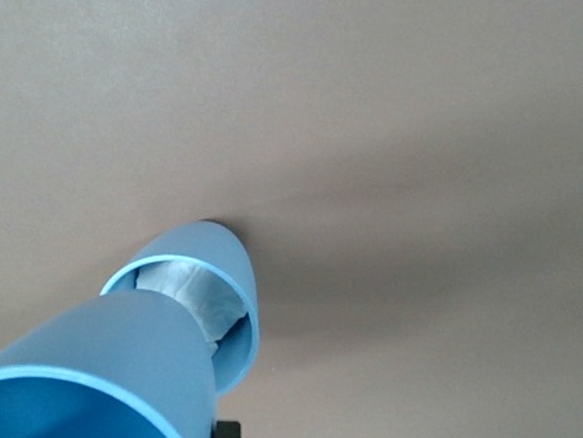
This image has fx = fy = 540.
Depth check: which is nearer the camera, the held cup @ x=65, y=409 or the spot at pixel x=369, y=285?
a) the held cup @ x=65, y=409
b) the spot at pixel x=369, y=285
a
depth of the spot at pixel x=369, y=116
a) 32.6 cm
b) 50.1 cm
a
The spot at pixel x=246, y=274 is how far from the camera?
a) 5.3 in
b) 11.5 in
b
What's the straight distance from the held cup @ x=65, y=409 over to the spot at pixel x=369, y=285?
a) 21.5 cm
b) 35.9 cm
a
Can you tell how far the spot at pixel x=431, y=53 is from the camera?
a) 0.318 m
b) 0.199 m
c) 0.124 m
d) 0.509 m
a
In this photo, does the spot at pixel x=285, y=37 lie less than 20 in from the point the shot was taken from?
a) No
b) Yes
b
